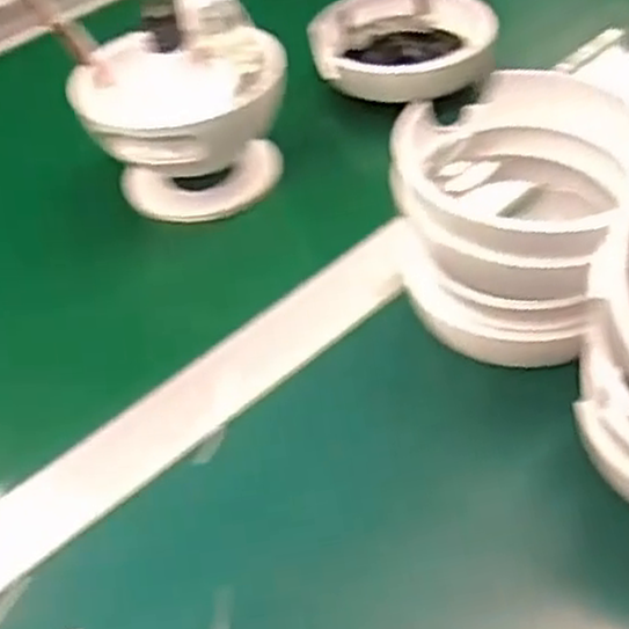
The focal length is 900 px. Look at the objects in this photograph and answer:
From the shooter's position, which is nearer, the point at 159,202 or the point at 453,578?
the point at 453,578

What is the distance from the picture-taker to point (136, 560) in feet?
1.332

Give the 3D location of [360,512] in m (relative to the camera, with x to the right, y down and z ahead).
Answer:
(0.023, 0.096, 0.435)

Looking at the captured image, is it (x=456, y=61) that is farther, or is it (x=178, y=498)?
(x=456, y=61)

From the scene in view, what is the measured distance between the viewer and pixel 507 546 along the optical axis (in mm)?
416

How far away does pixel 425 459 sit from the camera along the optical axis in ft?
1.438

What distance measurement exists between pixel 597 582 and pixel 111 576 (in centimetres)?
21.6

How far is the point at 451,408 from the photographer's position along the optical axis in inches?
17.41

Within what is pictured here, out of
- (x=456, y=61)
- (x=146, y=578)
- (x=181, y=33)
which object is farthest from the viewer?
(x=456, y=61)

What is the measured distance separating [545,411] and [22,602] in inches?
9.80

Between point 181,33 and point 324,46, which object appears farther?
point 324,46

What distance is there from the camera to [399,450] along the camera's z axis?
0.442m

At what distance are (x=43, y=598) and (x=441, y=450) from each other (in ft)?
0.637

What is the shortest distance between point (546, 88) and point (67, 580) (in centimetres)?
31.4

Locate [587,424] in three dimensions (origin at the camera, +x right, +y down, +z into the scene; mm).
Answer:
(114, 46, 374)

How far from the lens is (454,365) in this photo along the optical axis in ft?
1.462

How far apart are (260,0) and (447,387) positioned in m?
0.739

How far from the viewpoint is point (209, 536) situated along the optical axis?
16.58 inches

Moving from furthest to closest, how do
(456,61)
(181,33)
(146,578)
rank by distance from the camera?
(456,61) → (181,33) → (146,578)

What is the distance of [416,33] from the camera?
2.162 ft

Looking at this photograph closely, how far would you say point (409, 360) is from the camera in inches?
17.78

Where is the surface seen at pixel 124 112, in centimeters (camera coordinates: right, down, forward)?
(-10.8, -11.5, 52.3)

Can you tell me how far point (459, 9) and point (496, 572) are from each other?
397mm
